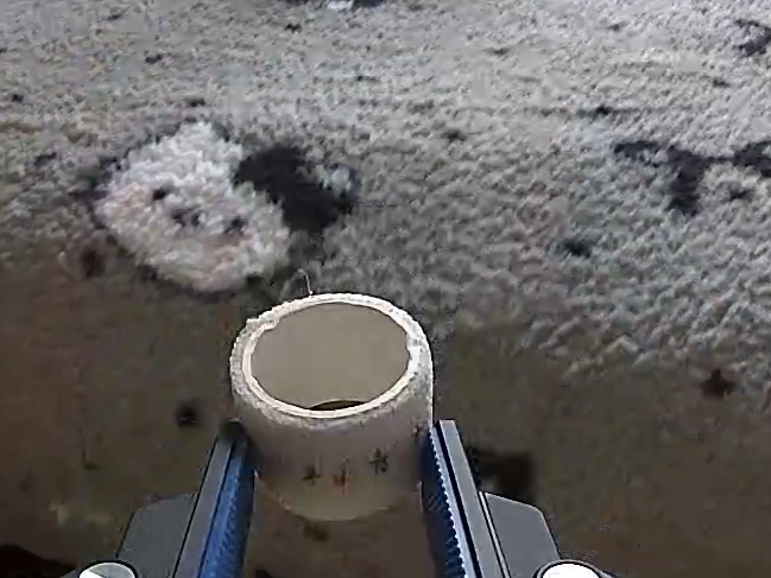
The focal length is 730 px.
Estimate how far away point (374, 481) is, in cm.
11.5
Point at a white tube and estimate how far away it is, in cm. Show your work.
Pixel: (334, 379)
Opposite edges: (312, 297), (367, 514)
Apparent size = sqrt((367 - 312)^2 + (514 - 297)^2) = 224 px
Actual size ≈ 3.9 cm
Distance = focal length * actual size / apparent size = 730 * 3.9 / 224 = 12.7 cm
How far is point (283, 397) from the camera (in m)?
0.129
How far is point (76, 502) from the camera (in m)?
0.300
